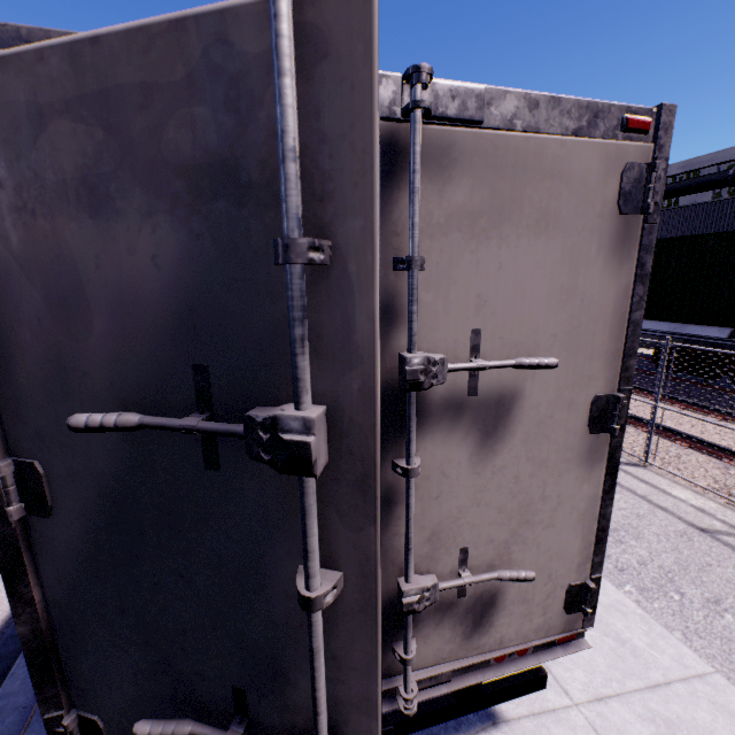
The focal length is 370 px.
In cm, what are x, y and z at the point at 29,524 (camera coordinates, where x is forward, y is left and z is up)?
(129, 119, -55)

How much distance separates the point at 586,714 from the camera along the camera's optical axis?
8.54 ft

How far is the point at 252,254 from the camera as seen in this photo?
0.86m

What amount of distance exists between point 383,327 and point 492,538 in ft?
4.05

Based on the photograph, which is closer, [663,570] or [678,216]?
[663,570]

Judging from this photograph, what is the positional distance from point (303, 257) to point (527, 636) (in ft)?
8.00

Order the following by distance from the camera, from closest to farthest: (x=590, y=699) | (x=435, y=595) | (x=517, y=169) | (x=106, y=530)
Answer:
(x=106, y=530), (x=517, y=169), (x=435, y=595), (x=590, y=699)

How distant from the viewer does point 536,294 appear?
63.7 inches

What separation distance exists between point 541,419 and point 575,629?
1.41m

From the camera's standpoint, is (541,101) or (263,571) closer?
(263,571)

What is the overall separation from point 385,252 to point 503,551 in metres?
1.61

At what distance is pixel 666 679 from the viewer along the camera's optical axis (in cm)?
283

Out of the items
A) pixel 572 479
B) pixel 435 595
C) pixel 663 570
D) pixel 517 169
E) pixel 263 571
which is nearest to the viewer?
pixel 263 571

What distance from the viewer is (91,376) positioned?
3.50 ft

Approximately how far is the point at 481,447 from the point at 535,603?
106 cm

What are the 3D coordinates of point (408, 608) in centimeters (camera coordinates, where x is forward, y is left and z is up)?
(168, -19, -110)

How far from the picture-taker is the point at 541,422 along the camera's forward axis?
5.83ft

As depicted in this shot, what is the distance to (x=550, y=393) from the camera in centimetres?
175

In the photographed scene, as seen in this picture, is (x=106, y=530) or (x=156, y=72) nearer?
(x=156, y=72)

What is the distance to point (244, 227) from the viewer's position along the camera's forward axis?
852 millimetres

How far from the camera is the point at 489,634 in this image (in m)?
2.02

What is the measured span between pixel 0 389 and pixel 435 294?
1.54 meters

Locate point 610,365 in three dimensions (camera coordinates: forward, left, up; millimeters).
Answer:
(1795, -1186, 8)
